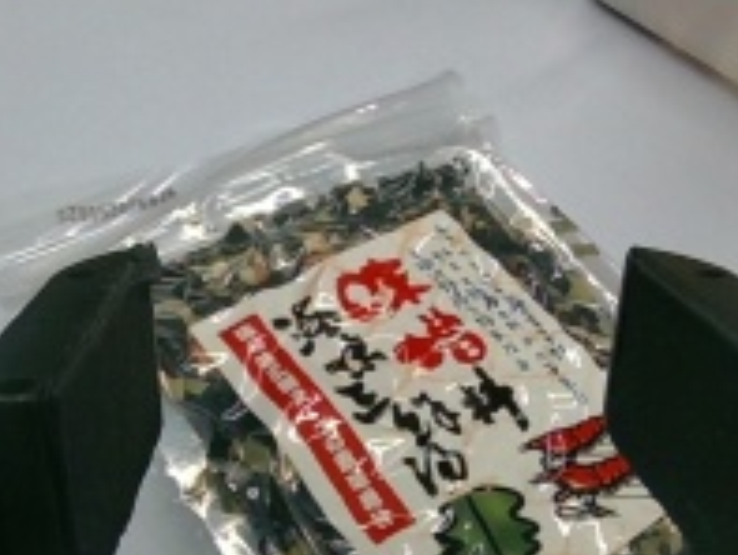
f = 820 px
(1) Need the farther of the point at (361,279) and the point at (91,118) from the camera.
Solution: The point at (91,118).
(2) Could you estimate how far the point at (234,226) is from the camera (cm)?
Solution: Somewhere near 26 cm.
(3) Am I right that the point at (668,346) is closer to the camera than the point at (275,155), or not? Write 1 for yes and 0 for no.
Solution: 1
